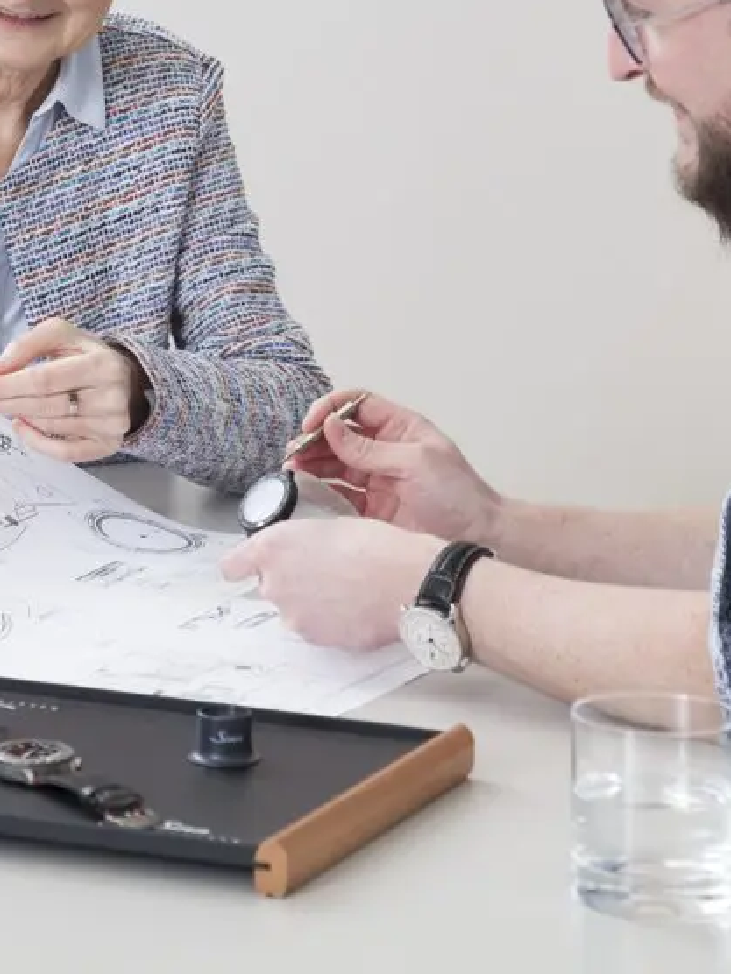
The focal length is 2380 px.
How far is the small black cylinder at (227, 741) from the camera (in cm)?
137.7
